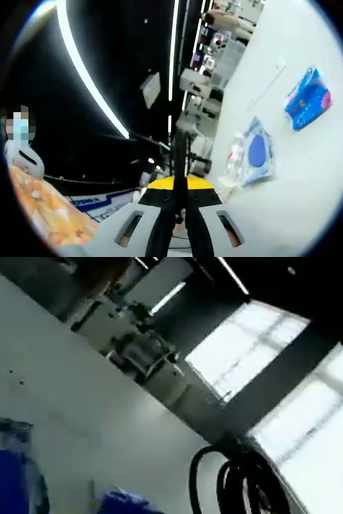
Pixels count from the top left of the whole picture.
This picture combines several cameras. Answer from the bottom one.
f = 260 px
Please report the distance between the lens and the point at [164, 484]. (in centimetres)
That's 60.0 cm.
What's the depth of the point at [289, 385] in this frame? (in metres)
Roughly 2.845 m from the viewpoint.
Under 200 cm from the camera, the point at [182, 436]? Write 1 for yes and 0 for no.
1
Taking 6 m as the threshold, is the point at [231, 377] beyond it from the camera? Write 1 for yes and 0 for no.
0
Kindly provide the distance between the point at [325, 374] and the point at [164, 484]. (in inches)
It's about 108.0 in.
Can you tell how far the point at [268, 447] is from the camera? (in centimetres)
The camera is 257.5 cm from the point at [268, 447].
